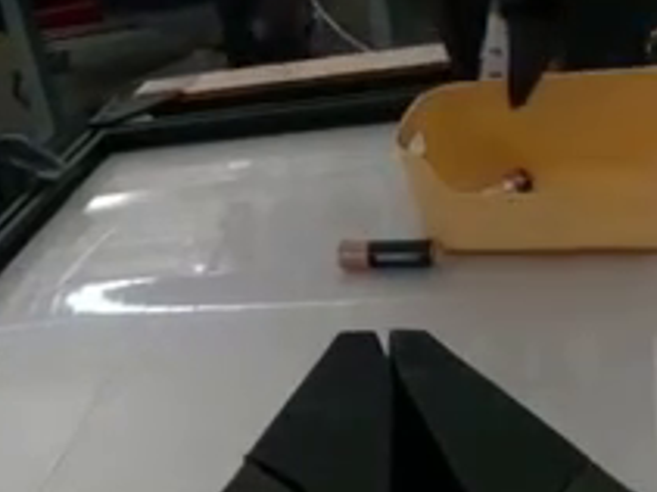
Report the depth value at the spot at pixel (649,14). Answer: About 0.414 m.
What's the distance to the spot at pixel (291,434) from the camera position? Answer: About 0.079 m from the camera.
Taking the spot at pixel (76,412) as the closer one, how much farther is the spot at pixel (138,238)? Answer: My estimate is 0.161 m.
Tell me the distance between the camera and the spot at pixel (312,294). Answer: It's roughly 0.508 m from the lens.
The spot at pixel (244,235): more than 0.88 m from the lens or not? Answer: no
So how far away from us is the spot at pixel (431,222) in this picture? Answer: About 0.518 m.
Straight-line distance, the spot at pixel (291,434) to the spot at pixel (431,222)? Answer: Just about 0.443 m.
